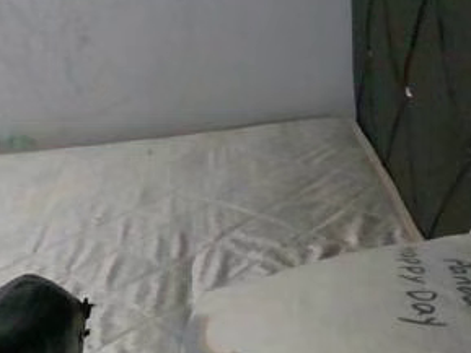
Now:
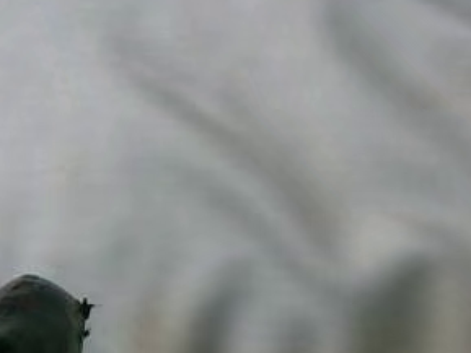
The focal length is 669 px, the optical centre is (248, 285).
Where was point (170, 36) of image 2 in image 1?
out of view
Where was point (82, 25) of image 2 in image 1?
out of view
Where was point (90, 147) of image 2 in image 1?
out of view
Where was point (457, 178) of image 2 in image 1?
out of view
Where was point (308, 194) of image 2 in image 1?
out of view
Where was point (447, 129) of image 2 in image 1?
out of view
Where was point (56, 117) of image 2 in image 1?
out of view
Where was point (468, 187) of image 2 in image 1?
out of view
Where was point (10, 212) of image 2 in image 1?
out of view
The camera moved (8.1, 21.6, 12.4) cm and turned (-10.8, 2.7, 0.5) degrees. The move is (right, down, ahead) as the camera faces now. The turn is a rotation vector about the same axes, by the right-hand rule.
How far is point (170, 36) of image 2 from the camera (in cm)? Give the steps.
Same point in image 1: out of view, so can't triangulate
Estimated depth ≈ 15.3 cm
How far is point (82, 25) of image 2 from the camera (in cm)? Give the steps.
Same point in image 1: out of view, so can't triangulate
Estimated depth ≈ 16.5 cm
